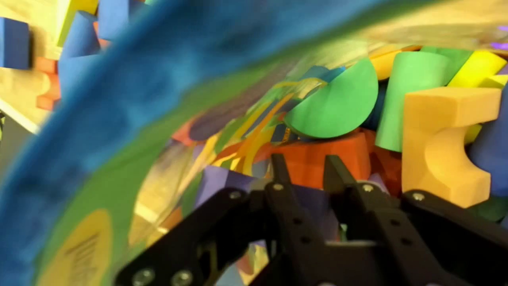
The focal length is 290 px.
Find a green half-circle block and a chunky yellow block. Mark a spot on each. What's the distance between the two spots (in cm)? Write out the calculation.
Green half-circle block: pixel (334, 110), depth: about 26.8 cm
Chunky yellow block: pixel (68, 14), depth: about 39.6 cm
Gap across the image: about 35.8 cm
Depth gap = 39.6 - 26.8 = 12.8 cm
Total distance = sqrt(gap across the image^2 + depth gap^2) = sqrt(35.8^2 + 12.8^2) = 38.0 cm
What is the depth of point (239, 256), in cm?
11.9
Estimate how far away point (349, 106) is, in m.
0.263
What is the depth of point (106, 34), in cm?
27.2
